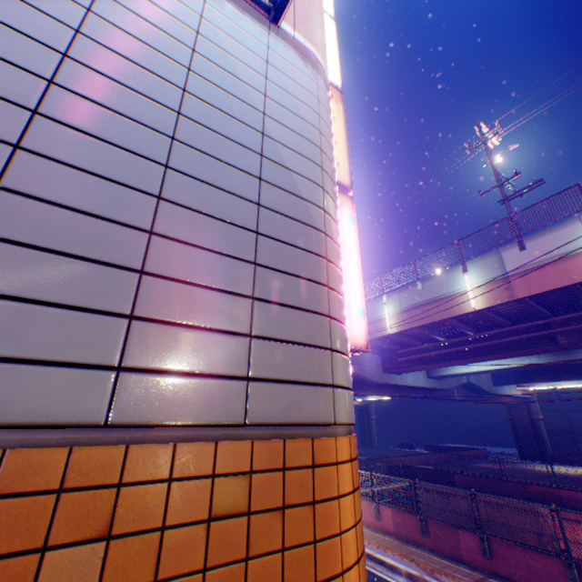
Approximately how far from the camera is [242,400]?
5.86ft

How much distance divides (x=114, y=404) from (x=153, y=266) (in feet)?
2.55

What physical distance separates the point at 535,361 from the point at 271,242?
23.1 metres

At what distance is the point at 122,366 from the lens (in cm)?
150

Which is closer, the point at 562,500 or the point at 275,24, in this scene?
the point at 275,24

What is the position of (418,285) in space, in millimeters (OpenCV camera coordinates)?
(7286, -285, 16594)

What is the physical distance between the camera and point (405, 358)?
19.9 meters

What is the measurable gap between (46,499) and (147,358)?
0.66 m

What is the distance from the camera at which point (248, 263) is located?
7.07 ft

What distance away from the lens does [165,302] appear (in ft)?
5.68

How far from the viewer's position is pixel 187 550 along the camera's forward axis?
1.40 m

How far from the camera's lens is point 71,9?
2.05 metres

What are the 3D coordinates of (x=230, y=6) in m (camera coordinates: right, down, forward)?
(-0.66, -3.09, 3.16)

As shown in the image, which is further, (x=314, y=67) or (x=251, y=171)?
(x=314, y=67)

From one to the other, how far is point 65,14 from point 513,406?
47627mm

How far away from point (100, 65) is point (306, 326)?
236 centimetres

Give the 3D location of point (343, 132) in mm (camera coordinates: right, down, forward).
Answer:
(1279, -3881, 7117)

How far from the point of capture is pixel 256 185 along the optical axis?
2471 mm

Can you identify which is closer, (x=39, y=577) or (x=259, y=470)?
(x=39, y=577)

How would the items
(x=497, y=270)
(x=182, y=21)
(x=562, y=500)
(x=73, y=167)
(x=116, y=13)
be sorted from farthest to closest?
(x=562, y=500), (x=497, y=270), (x=182, y=21), (x=116, y=13), (x=73, y=167)

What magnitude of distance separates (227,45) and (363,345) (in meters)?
4.40

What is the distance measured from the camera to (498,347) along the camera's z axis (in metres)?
15.6

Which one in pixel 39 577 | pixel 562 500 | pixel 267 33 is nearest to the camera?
pixel 39 577
